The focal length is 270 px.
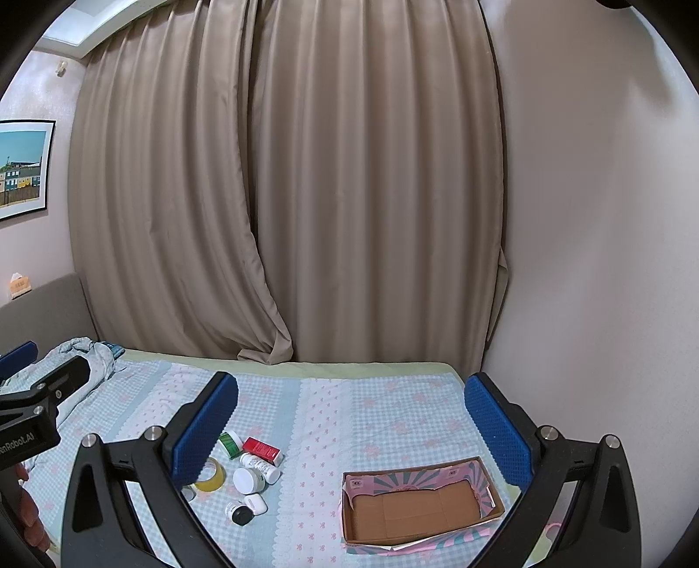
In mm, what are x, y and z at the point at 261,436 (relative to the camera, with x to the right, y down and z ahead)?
(-235, 376, 614)

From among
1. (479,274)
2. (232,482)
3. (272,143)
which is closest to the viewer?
(232,482)

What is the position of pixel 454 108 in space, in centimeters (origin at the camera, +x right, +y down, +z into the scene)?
(33.5, -59.9, 66.6)

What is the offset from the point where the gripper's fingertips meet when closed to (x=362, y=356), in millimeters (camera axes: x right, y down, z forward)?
(44, 203, 884)

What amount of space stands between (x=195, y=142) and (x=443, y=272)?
1000 millimetres

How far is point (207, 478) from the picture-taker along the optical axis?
456 mm

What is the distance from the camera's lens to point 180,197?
0.749 meters

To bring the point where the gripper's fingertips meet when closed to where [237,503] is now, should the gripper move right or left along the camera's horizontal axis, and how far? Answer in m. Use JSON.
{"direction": "left", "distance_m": 0.247}

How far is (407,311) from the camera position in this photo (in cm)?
95.7

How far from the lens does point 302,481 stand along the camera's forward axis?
19.41 inches

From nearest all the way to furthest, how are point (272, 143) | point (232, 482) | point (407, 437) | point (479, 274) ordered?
point (232, 482), point (407, 437), point (272, 143), point (479, 274)

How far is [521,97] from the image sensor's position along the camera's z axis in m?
0.541

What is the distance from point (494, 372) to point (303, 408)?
736mm

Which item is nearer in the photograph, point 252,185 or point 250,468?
point 250,468

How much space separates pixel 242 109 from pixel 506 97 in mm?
914

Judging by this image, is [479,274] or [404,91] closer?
[404,91]

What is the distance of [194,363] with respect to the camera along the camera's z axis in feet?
2.955

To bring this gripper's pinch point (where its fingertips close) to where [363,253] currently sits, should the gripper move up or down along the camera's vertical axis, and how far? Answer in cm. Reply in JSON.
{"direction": "up", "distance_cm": 17.2}

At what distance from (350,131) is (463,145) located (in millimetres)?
369

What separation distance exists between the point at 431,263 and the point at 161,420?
3.400ft

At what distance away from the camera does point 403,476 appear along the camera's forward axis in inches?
17.30

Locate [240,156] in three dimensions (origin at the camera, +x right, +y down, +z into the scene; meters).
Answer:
(-0.359, -0.449, 0.735)

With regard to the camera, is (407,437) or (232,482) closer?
(232,482)

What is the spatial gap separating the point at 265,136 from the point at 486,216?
0.793 metres

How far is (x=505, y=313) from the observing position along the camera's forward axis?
87.8cm

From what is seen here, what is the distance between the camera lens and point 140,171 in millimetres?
701

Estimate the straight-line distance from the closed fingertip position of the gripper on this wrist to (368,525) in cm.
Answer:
49.1
